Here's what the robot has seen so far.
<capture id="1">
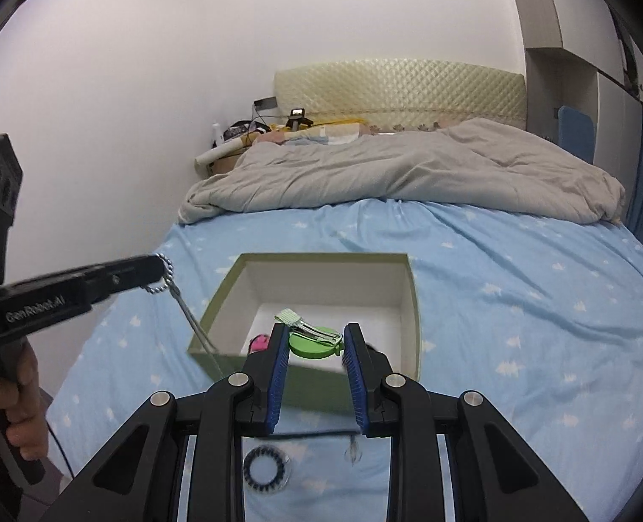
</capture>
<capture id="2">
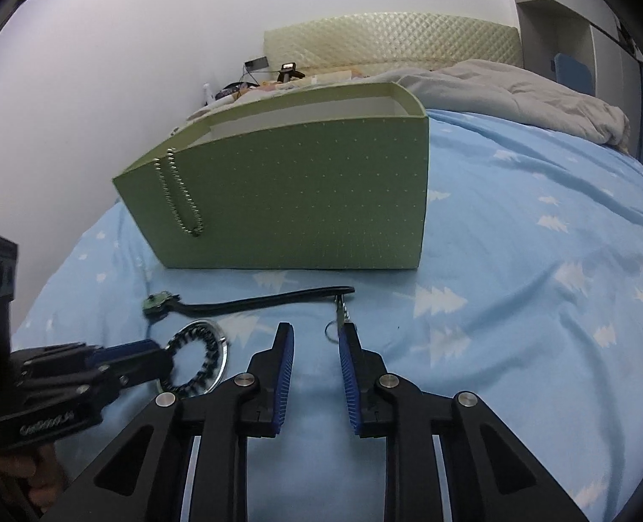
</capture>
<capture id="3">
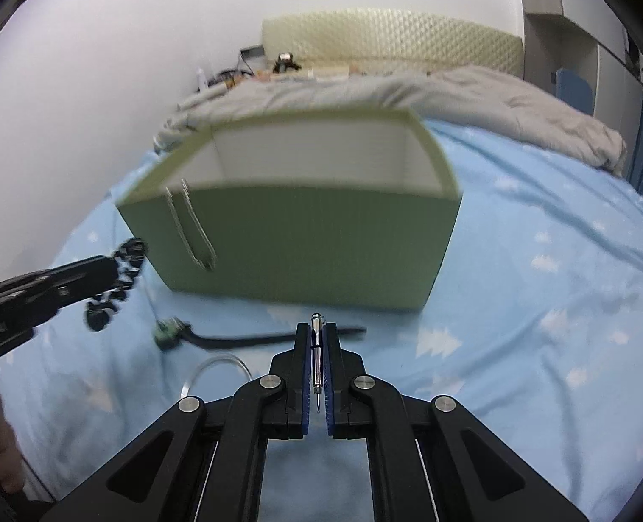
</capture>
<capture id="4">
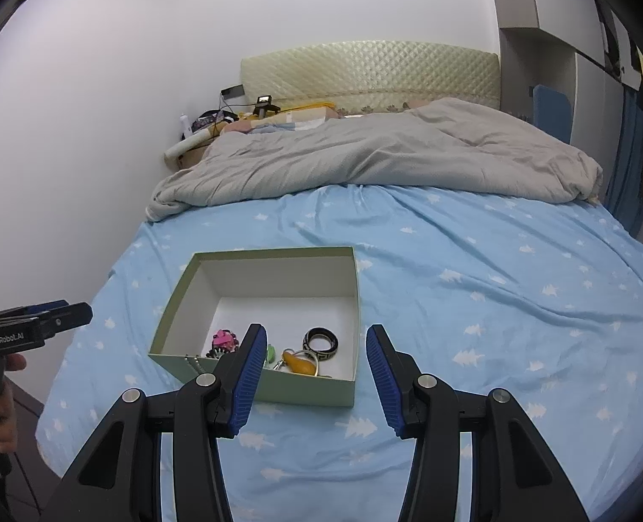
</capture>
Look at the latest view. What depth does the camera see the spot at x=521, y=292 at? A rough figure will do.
0.35 m.
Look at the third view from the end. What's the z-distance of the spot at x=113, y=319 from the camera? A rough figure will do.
0.18 m.
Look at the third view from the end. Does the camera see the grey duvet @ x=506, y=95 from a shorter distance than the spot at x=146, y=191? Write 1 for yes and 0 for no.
0
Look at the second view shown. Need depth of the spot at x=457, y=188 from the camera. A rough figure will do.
0.25 m.
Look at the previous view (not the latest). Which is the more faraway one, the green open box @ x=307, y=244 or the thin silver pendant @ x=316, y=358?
The green open box.
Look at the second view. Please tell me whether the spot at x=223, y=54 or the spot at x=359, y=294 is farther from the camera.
The spot at x=223, y=54.
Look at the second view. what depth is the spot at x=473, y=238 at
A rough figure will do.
0.19 m.
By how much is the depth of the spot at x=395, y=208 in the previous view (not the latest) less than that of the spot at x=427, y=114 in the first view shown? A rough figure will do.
1.23 m.
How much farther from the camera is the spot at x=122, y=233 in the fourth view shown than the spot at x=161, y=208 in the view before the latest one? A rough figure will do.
0.86 m.
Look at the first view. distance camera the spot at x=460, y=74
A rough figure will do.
1.14 m.
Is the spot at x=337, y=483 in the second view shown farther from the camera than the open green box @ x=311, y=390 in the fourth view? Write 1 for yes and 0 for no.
0
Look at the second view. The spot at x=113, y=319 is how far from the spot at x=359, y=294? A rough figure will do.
0.22 m.
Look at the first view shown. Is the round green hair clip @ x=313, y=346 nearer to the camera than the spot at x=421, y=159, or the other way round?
The round green hair clip @ x=313, y=346.
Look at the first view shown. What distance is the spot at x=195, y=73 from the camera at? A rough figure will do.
1.20 m.
